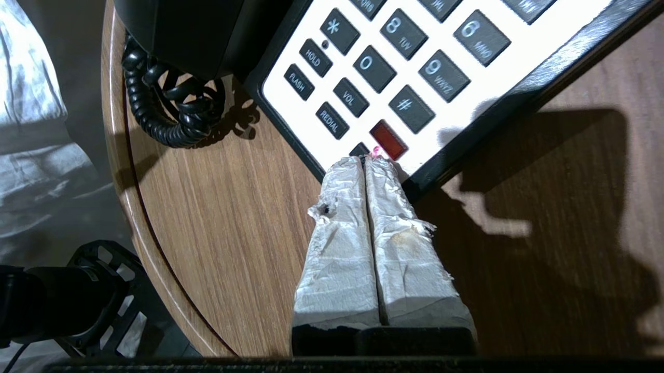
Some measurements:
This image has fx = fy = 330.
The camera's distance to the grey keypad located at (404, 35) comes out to 11.0 cm.
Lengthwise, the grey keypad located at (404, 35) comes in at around 1.5 cm.
